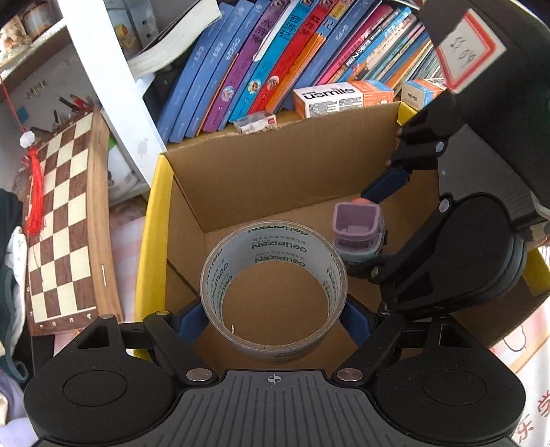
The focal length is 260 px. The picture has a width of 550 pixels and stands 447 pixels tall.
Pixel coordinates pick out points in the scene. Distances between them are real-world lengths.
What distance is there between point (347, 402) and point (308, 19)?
0.40 m

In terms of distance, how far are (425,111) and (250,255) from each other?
0.514ft

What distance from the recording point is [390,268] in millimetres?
134

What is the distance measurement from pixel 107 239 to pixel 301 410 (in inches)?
11.33

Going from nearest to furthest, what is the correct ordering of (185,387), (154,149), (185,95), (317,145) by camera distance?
(185,387)
(317,145)
(154,149)
(185,95)

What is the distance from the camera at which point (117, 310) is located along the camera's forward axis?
23.1 centimetres

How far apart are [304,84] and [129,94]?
24.7 cm

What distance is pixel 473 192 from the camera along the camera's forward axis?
0.09 m

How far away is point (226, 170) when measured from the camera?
234mm

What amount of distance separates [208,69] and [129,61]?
114 millimetres

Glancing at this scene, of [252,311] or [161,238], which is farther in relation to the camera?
[252,311]

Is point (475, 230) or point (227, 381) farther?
point (475, 230)

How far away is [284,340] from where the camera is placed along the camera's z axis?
21.4cm

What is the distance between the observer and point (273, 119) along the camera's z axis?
0.34 metres

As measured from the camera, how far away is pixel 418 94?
323 mm

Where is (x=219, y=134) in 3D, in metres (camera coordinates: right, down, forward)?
(-0.085, -0.153, 0.353)

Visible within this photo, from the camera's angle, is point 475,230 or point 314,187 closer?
point 475,230

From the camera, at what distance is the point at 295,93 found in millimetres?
326

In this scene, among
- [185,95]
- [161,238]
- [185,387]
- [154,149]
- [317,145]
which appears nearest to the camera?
[185,387]

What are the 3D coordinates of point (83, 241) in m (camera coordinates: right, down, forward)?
(-0.202, 0.004, 0.214)

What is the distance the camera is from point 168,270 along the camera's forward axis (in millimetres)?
167

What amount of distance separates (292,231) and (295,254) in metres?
0.02

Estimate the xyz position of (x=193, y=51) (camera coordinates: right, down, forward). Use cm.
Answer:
(-11.0, -24.9, 26.4)
